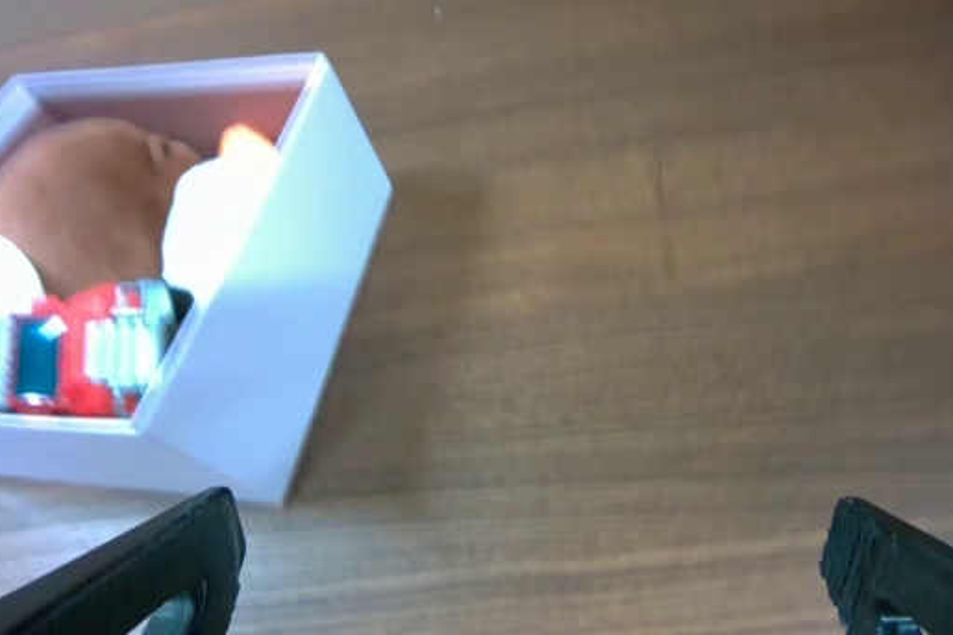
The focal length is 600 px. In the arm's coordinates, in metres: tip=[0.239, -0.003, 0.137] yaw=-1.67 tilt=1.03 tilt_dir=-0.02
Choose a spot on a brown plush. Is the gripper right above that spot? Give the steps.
Brown plush: pixel (82, 189)
Going straight down, the gripper lands at: (601, 623)
Gap right in the picture ≈ -0.234 m
Gap up in the picture ≈ 0.176 m
Picture right, in the arm's axes = (cos(yaw), sin(yaw)) = (cos(-1.67), sin(-1.67)) = (-0.099, -0.995)
Picture up, in the arm's axes = (-sin(yaw), cos(yaw)) = (0.995, -0.099)
Move = gap right * picture right + gap up * picture up = -0.234 * (-0.099, -0.995) + 0.176 * (0.995, -0.099) = (0.198, 0.215) m
New position = tip + move = (0.239, -0.003) + (0.198, 0.215) = (0.437, 0.212) m
Length of the move = sqrt(0.198^2 + 0.215^2) = 0.292 m
Lined up (within 0.02 m)? 0.292 >= 0.02, so no
